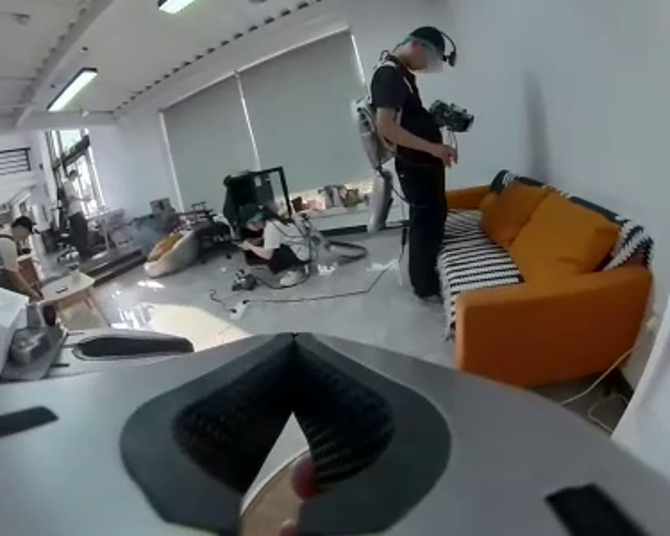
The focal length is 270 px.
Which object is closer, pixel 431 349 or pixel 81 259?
pixel 431 349

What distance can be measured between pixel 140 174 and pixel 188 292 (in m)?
3.00

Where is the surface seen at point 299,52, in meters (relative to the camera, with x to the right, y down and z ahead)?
(-0.397, -2.730, 2.704)

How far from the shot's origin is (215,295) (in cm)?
248.6

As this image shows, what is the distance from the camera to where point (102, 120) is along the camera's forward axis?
313.7 centimetres

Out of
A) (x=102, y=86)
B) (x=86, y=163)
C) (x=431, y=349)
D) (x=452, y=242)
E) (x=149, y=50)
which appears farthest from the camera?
(x=86, y=163)

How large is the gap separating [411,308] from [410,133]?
1100 mm

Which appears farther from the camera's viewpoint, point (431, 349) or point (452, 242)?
point (452, 242)

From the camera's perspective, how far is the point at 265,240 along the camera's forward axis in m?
2.29

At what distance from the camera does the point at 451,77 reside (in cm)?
226.9

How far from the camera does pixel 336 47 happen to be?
2.60 meters

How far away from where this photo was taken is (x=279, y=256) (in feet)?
7.76

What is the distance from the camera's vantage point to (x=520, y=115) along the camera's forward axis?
1384 mm

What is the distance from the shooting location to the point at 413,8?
6.892 ft

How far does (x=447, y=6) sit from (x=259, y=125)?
2.76 meters

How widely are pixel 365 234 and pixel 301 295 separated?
144.8 centimetres

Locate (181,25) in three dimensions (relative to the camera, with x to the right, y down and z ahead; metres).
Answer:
(-1.636, -2.565, 1.847)

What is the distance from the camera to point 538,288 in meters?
0.78

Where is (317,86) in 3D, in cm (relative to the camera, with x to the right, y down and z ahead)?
(-17.9, -226.6, 287.2)

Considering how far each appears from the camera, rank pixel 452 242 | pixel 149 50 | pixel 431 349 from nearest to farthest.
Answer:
pixel 431 349, pixel 452 242, pixel 149 50

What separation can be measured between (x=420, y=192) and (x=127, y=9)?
9.708 feet

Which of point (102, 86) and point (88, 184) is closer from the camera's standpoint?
point (102, 86)

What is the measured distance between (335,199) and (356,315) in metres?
1.94
